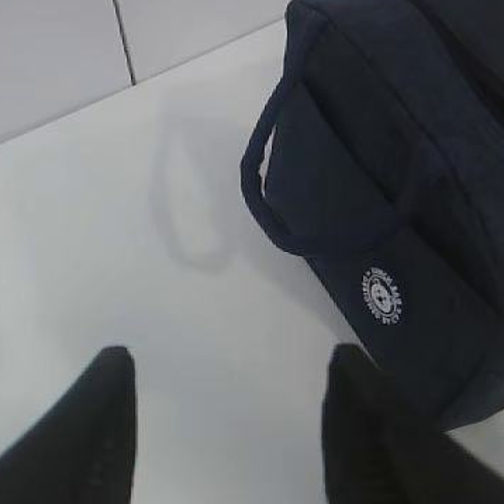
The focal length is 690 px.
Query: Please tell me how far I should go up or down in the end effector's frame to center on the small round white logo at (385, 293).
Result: 100 mm down
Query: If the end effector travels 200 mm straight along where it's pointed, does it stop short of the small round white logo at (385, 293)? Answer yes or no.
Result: Yes
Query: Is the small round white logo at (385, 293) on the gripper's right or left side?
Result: Right
